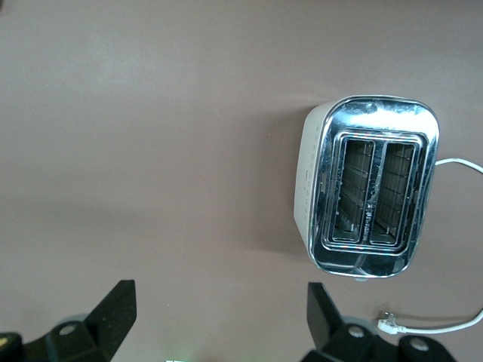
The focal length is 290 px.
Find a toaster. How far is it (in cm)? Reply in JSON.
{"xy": [370, 146], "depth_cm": 38.5}
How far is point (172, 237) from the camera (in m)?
0.60
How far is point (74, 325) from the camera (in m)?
0.12
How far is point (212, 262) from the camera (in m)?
0.61
